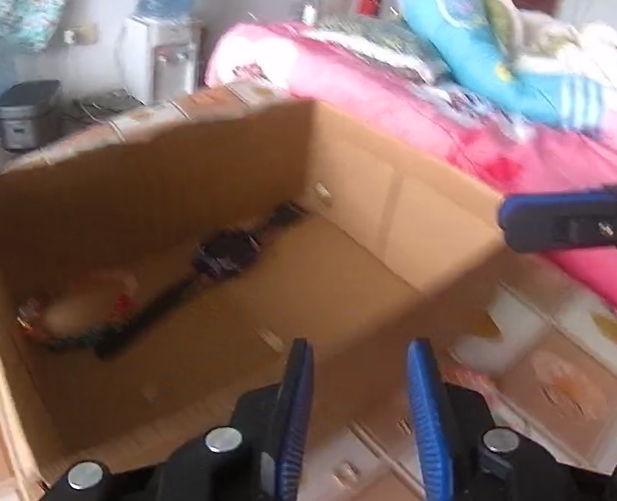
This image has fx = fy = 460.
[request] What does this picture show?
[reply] A gripper with blue-lined fingers is held near an open cardboard box containing a black watch and a beaded bracelet, with a pink-covered bed in the background.
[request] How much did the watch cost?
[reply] The photo can't show its price.
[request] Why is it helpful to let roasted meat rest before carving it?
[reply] Resting helps the meat hold on to more of its juices when it is cut.
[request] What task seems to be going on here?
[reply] Possibly picking or placing items in a box.
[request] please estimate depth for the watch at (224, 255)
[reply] Roughly 35.4 centimetres.
